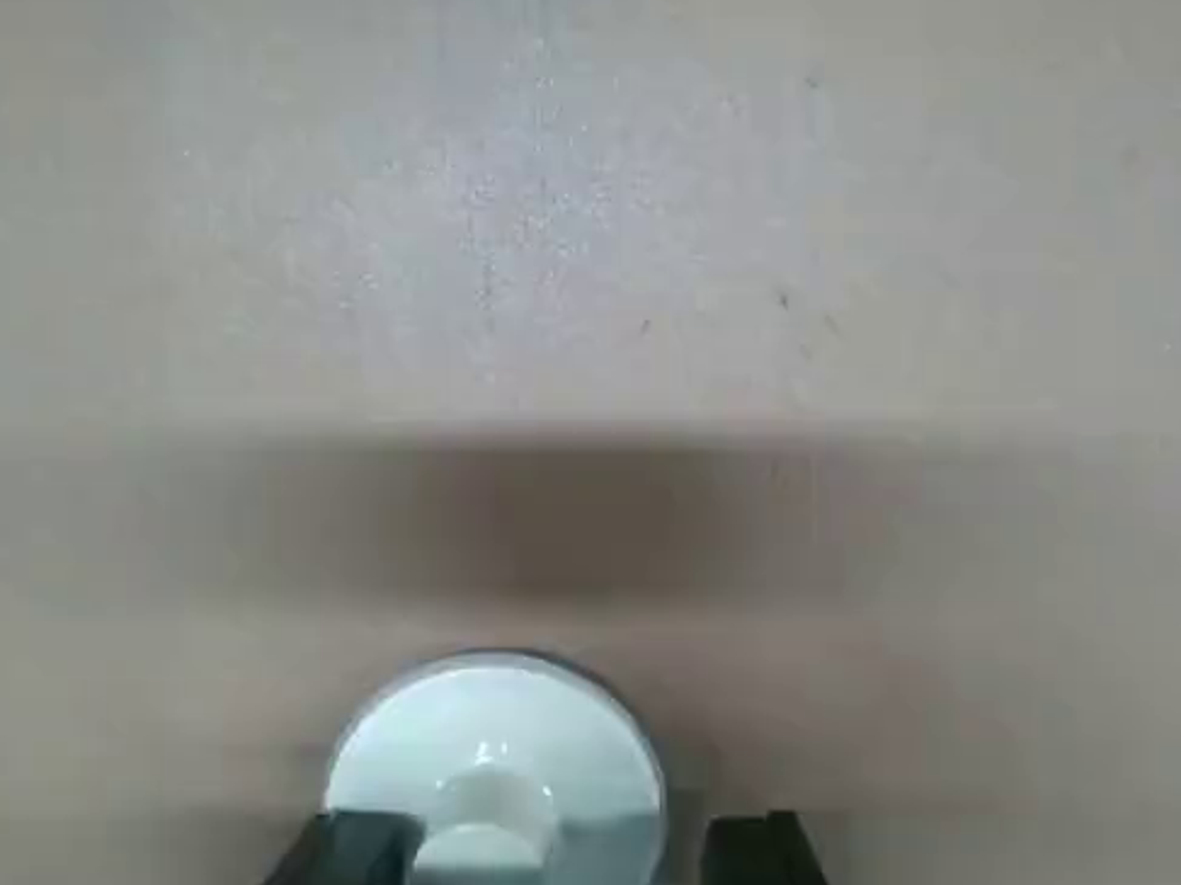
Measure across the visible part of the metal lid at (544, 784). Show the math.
Physical span ≈ 4.2 cm
Edges: (415, 859), (640, 730)
Span in pixels = √((640 - 415)² + (859 - 730)²) = 259 px
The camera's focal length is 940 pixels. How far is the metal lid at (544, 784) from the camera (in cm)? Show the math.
Distance = focal length × physical span / span in pixels = 940 × 4.2 / 259 = 15.2 cm
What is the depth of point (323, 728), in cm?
16.9
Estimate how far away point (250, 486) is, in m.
0.160
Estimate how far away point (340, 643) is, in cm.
16.6
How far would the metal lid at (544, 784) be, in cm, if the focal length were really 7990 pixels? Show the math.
Distance = focal length × physical span / span in pixels = 7990 × 4.2 / 259 = 129.6 cm
